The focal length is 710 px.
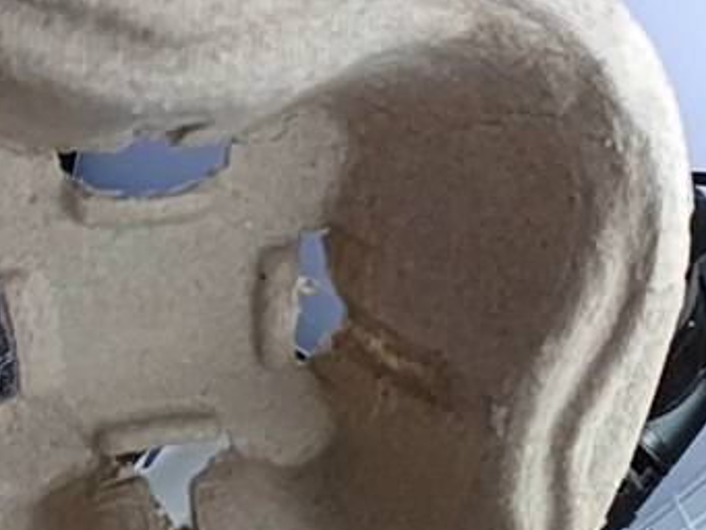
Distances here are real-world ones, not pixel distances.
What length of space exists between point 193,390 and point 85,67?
0.06 m

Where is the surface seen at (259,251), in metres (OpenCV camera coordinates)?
(-0.012, -0.002, 0.090)

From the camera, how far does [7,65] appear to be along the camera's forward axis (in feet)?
0.16

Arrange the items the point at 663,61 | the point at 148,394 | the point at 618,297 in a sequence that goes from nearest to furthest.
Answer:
the point at 618,297 < the point at 148,394 < the point at 663,61

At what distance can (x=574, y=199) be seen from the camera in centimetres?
7.1

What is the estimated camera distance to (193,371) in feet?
0.31

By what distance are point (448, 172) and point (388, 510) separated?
4.6 centimetres

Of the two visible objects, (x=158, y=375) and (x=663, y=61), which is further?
(x=663, y=61)

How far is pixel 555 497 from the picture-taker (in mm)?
81

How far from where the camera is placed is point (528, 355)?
0.08 metres

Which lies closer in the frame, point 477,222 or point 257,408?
point 477,222

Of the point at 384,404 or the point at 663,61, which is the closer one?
the point at 384,404

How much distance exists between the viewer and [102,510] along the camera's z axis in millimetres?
91

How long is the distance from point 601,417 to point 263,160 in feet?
0.16

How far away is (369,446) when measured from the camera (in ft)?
0.31

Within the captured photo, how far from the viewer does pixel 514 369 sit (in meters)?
0.08

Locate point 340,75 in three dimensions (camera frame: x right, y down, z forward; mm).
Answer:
(-1, -18, 66)

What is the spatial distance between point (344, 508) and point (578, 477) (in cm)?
3.5

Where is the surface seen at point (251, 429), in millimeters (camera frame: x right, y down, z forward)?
(-14, 24, 99)

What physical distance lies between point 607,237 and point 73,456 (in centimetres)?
7.5

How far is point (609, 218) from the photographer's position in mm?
70

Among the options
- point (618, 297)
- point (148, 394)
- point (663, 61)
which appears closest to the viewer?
point (618, 297)

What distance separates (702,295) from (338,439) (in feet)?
0.47
